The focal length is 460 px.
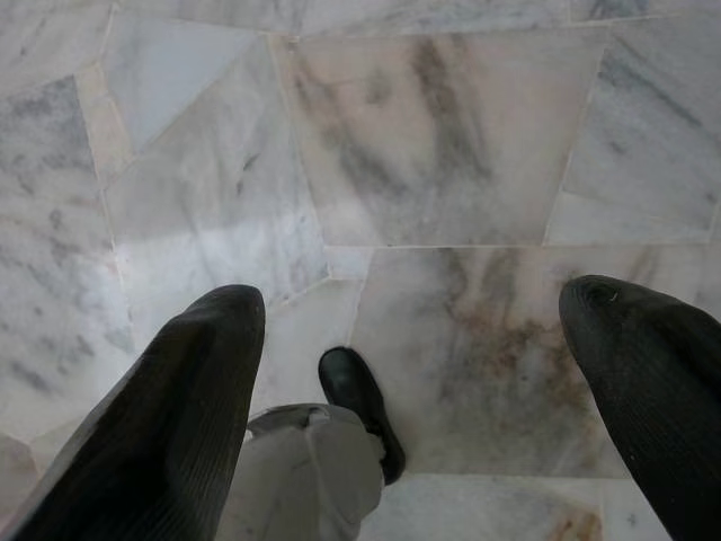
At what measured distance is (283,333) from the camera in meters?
0.69

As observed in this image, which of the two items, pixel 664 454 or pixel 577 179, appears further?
pixel 577 179

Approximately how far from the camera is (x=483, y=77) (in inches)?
25.73

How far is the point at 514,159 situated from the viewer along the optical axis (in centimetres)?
64.8

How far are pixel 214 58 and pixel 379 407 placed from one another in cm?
58.1

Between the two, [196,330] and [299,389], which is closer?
[196,330]

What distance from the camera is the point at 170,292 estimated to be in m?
0.71

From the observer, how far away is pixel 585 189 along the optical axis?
0.64 metres

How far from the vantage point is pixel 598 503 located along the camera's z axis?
637mm

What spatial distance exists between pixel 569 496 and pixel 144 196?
0.77m

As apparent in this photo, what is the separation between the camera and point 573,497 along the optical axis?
64.0cm

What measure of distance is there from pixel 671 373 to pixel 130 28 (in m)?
0.86

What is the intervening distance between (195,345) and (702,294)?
2.482 ft

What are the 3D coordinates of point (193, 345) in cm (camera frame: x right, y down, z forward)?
(-2.5, 1.2, 6.9)

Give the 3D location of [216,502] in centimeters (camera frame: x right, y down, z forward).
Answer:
(-2.2, 3.7, 7.2)

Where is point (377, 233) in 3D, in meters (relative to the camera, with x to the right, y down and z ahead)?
(0.030, -0.046, 0.669)

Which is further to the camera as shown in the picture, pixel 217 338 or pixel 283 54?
pixel 283 54

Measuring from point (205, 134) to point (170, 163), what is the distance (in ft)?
0.24

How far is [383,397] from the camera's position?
26.25 inches

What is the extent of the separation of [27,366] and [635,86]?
1.04m

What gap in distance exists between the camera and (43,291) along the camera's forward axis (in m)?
0.74
